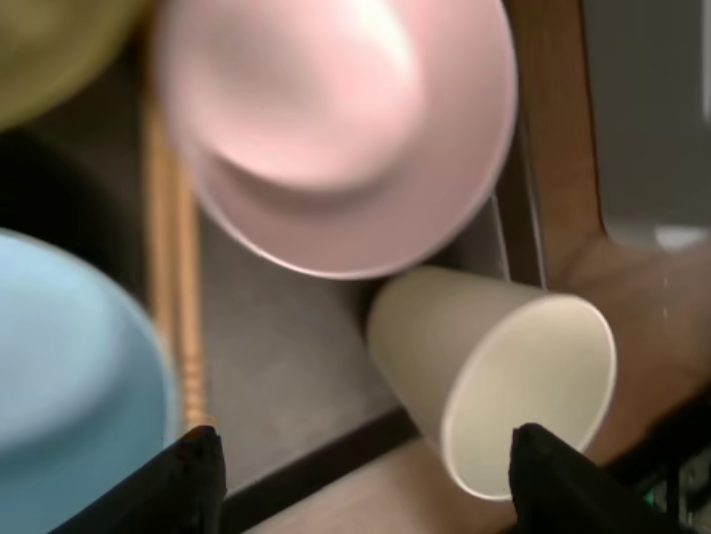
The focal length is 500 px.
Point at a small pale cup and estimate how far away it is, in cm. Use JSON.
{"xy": [496, 380], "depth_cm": 21.0}
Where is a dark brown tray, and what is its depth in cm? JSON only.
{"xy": [266, 366], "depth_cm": 21.9}
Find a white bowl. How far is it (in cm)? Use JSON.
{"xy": [334, 124], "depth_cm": 20.1}
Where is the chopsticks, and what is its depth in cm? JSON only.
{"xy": [168, 275], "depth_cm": 19.1}
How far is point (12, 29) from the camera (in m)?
0.15
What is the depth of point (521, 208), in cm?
24.6
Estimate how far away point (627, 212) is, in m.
0.27
